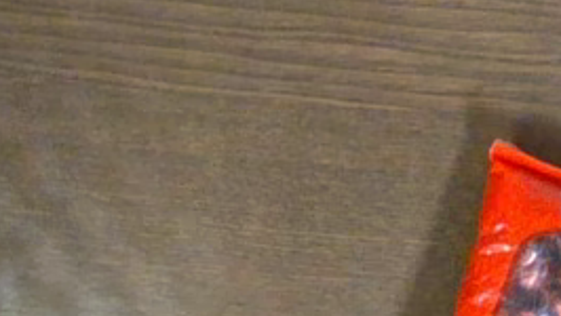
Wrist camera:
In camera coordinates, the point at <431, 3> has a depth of 266 millimeters.
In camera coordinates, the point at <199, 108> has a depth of 289 millimeters.
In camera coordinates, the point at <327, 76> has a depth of 277 millimeters.
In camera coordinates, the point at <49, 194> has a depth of 307 millimeters.
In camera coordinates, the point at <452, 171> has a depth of 270 millimeters.
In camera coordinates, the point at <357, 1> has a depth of 272 millimeters.
